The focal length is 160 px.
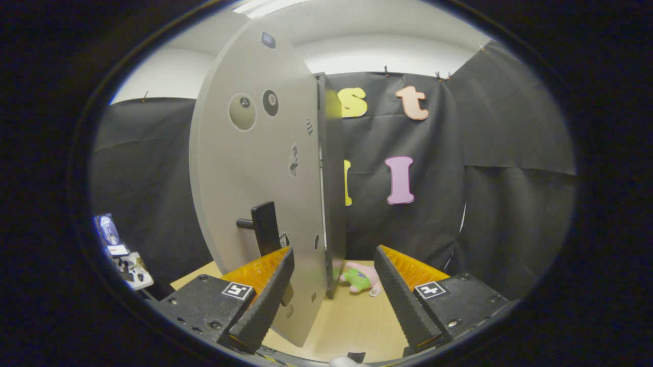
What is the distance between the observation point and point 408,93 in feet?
2.51

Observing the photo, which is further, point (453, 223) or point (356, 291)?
point (453, 223)

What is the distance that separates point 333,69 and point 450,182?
3.892ft

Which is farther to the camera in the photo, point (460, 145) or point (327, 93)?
point (460, 145)

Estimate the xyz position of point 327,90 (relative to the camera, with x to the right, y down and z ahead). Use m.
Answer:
(-0.011, -0.332, 0.422)

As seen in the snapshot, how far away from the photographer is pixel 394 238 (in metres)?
0.89

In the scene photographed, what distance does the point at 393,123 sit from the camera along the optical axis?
821mm

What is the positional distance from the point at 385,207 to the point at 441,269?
0.71 metres

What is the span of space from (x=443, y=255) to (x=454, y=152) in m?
0.75

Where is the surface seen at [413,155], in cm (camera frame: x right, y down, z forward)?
(45.3, -19.4, 81.3)

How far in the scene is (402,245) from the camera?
2.897ft

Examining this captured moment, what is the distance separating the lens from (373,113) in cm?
84.6

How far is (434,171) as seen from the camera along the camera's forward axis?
0.79 m

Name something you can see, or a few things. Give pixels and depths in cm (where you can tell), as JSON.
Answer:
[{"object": "open shoe cabinet door", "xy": [255, 179]}, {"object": "plush toy", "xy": [363, 277], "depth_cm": 56.8}]

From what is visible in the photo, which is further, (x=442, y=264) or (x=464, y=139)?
(x=442, y=264)

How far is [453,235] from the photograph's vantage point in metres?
0.77

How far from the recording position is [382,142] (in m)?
0.85

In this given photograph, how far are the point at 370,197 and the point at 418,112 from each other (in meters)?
0.65
